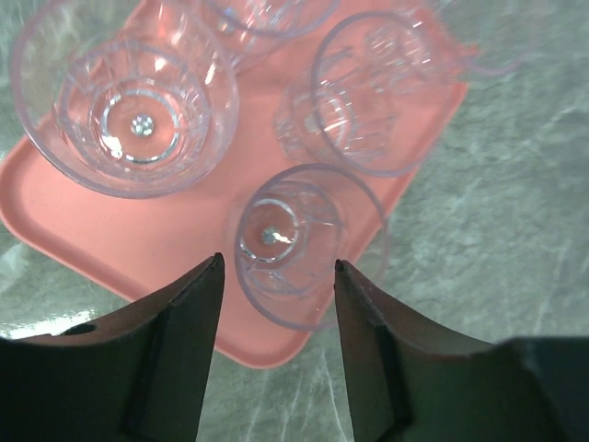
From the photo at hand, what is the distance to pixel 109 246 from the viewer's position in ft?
0.743

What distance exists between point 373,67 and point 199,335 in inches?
9.76

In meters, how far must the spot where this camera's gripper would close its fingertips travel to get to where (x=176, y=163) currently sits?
0.126

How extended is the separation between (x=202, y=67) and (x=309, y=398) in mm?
261

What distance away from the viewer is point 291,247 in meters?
0.270

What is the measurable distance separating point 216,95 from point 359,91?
4.36 inches

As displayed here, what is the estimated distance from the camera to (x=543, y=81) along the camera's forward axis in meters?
0.356

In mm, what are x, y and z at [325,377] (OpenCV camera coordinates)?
(26, 126, 294)

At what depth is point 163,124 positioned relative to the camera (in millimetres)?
231

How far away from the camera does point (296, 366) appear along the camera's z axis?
284mm

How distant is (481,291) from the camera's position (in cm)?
35.0

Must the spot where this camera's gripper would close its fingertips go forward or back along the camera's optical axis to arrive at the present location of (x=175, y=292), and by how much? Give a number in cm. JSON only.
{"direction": "back", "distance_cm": 4.5}

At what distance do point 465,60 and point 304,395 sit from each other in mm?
319

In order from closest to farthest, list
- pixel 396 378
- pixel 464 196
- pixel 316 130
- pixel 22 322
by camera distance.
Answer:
pixel 396 378 < pixel 22 322 < pixel 316 130 < pixel 464 196

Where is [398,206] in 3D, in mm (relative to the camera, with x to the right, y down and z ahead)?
(90, -14, 306)

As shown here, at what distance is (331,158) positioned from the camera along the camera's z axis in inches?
10.87

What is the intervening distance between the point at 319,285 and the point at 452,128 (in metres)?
0.184

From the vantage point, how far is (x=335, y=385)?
0.978 ft

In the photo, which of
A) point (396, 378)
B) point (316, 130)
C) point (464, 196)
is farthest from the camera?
point (464, 196)

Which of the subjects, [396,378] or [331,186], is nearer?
[396,378]

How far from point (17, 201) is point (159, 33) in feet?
0.432

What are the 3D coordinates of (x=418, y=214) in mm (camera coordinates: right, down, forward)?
(109, -8, 314)

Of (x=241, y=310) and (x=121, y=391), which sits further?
(x=241, y=310)

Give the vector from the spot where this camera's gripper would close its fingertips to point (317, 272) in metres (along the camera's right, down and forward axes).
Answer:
(0.025, 0.020, 0.130)

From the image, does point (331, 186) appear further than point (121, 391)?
Yes

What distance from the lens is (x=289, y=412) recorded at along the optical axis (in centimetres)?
28.5

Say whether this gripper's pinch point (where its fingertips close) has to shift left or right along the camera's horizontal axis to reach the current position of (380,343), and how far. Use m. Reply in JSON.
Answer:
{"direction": "right", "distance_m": 0.024}
